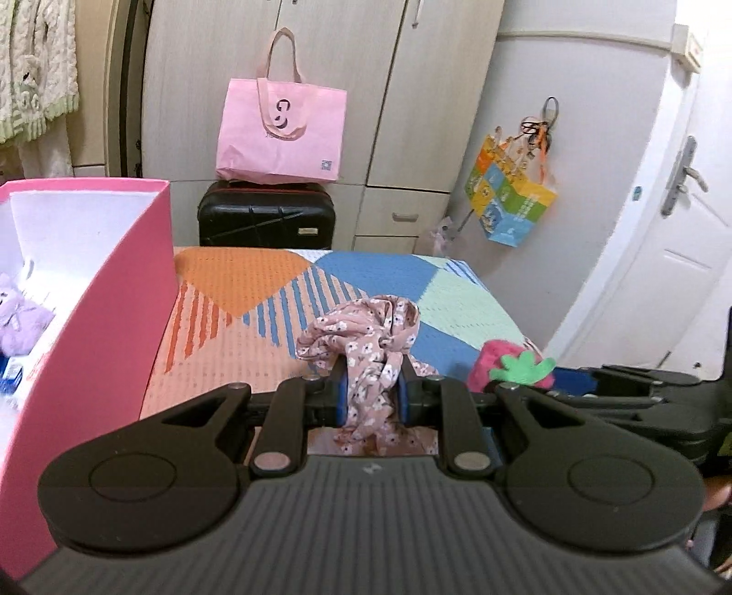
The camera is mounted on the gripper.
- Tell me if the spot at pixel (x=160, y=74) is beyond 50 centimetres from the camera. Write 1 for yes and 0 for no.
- 1
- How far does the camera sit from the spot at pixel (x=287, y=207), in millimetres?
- It's 794 millimetres away.
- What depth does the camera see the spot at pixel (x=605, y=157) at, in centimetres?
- I'd say 59.4 centimetres.
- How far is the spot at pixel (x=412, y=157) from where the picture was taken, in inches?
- The camera is 41.7 inches from the spot at pixel (x=412, y=157).
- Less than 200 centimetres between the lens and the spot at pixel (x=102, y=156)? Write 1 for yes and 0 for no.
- 1
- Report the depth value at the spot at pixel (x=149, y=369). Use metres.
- Roughly 0.201 metres.
